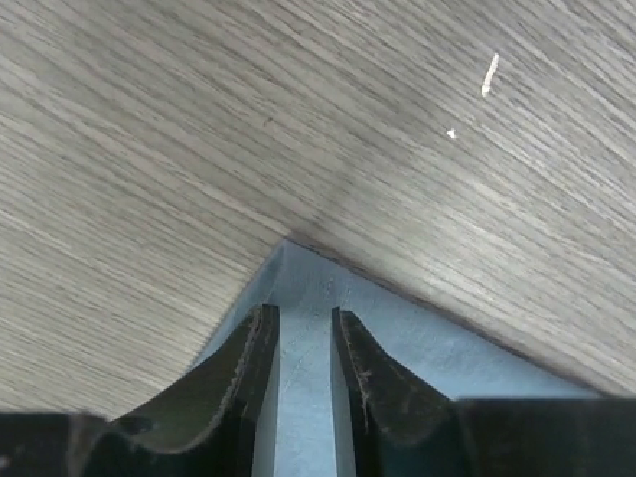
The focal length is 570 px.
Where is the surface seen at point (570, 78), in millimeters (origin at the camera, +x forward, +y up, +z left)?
(151, 43, -67)

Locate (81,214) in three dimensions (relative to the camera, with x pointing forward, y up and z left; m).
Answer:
(0.156, 0.007, 0.065)

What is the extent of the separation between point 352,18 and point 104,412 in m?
0.141

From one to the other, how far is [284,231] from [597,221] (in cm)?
9.3

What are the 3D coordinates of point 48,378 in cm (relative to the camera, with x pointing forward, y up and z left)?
(17.5, -4.4, 8.4)

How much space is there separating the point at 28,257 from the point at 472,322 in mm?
134

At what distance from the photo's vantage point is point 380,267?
16.8cm

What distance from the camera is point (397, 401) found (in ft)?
0.275

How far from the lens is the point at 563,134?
15.7 centimetres

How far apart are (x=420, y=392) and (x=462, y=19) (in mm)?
99

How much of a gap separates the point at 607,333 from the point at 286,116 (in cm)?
12.5

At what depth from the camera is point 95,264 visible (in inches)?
6.37

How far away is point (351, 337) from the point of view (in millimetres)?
118

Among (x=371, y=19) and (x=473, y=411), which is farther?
(x=371, y=19)

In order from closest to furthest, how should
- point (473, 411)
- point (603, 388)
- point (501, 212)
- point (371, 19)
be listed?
point (473, 411)
point (371, 19)
point (501, 212)
point (603, 388)

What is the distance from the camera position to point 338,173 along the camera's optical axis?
0.157 m

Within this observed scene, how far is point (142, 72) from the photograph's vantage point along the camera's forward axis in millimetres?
143

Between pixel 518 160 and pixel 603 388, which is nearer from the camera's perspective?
pixel 518 160

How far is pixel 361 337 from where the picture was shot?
0.118 m

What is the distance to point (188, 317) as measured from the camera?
0.170 metres

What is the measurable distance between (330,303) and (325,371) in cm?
2.5

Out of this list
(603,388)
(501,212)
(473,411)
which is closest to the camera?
(473,411)

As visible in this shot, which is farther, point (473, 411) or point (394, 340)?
point (394, 340)
